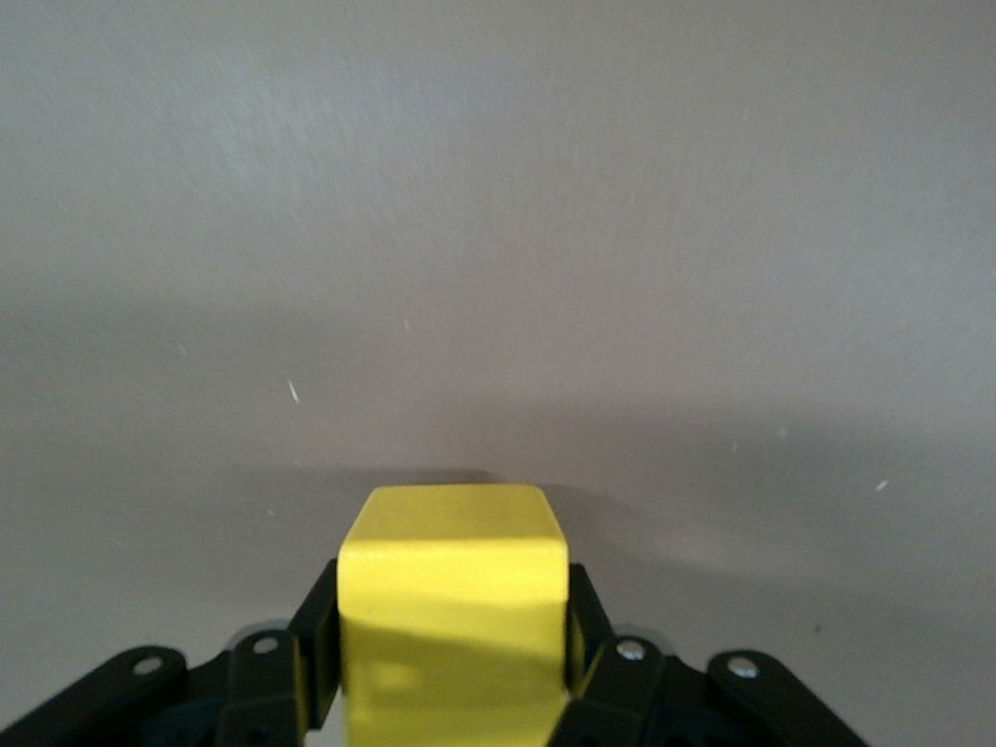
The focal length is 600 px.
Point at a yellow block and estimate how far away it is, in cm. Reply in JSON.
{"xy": [452, 568], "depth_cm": 13.3}
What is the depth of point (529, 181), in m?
0.184
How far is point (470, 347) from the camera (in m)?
0.192
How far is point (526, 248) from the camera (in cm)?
18.7
